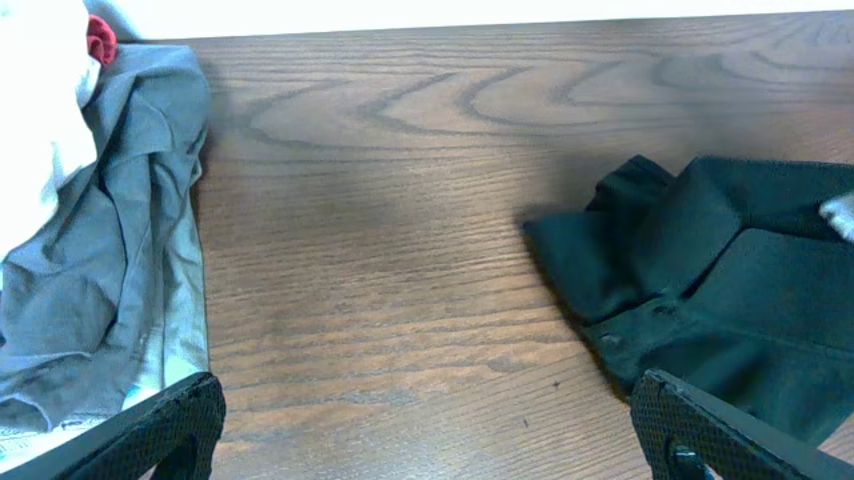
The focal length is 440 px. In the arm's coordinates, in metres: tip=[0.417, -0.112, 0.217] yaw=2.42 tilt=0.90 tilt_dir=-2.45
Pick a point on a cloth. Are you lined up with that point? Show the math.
Cloth: at (698, 267)
Spot straight below the gripper: (359, 423)
Gap right in the image ≈ 0.225 m
Gap up in the image ≈ 0.103 m
Image right, in the arm's axes = (cos(yaw), sin(yaw)) = (cos(2.42), sin(2.42)) = (-0.751, 0.661)
Image up, in the arm's axes = (-sin(yaw), cos(yaw)) = (-0.661, -0.751)
Move = gap right × image right + gap up × image up = 0.225 × (-0.751, 0.661) + 0.103 × (-0.661, -0.751) = (-0.237, 0.071) m
New position = tip + move = (0.417, -0.112) + (-0.237, 0.071) = (0.180, -0.041) m
Length of the move = √((-0.237)² + 0.071²) = 0.247 m
Lined up (within 0.02 m)? 0.247 ≥ 0.02, so no
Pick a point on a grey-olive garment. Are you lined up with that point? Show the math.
Grey-olive garment: at (90, 275)
Spot straight below the gripper: (359, 423)
Gap right in the image ≈ -0.152 m
Gap up in the image ≈ 0.066 m
Image right, in the arm's axes = (cos(yaw), sin(yaw)) = (cos(2.42), sin(2.42)) = (-0.751, 0.661)
Image up, in the arm's axes = (-sin(yaw), cos(yaw)) = (-0.661, -0.751)
Move = gap right × image right + gap up × image up = -0.152 × (-0.751, 0.661) + 0.066 × (-0.661, -0.751) = (0.071, -0.150) m
New position = tip + move = (0.417, -0.112) + (0.071, -0.150) = (0.488, -0.262) m
Length of the move = √(0.071² + (-0.150)²) = 0.166 m
Lined up (within 0.02 m)? 0.166 ≥ 0.02, so no
